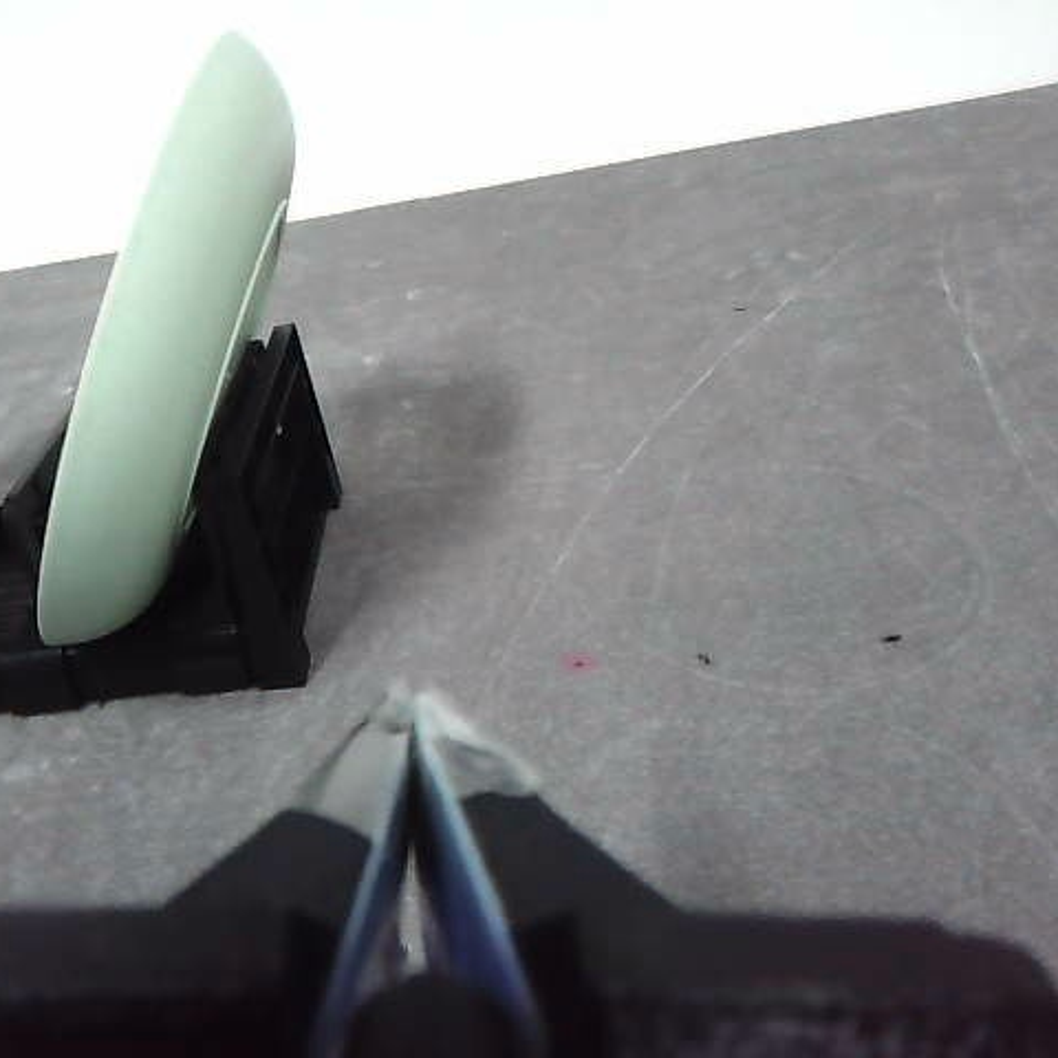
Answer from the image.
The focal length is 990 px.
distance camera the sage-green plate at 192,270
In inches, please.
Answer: 9.4 in
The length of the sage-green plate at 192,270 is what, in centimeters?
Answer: 17.4 cm
